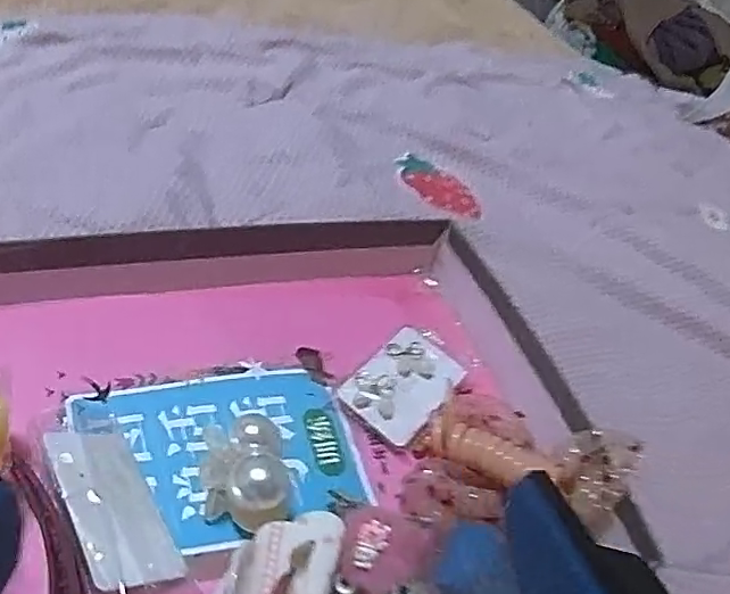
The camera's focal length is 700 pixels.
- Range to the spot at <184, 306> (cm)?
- Estimated at 34.6 centimeters.
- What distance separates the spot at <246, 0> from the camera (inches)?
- It's about 26.7 inches away.
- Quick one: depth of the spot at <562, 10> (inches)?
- It's 63.3 inches away.
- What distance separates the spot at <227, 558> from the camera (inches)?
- 10.1 inches or so.
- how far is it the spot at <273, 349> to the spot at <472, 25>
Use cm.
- It comes to 59.4 centimeters.
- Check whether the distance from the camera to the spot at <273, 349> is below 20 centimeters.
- nope
